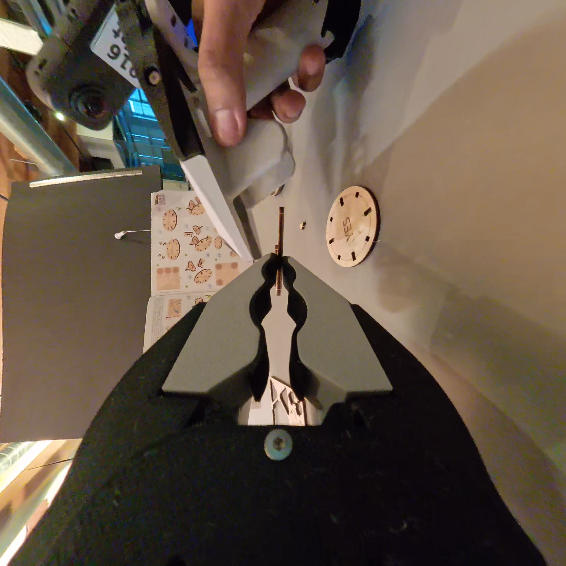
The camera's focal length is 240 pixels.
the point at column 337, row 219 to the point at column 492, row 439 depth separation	3 inches
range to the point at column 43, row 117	158 inches
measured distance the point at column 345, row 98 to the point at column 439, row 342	7 inches
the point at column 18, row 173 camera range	141 inches
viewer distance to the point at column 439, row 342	4 inches
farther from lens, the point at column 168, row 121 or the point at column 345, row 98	the point at column 345, row 98
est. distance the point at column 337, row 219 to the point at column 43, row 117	247 inches
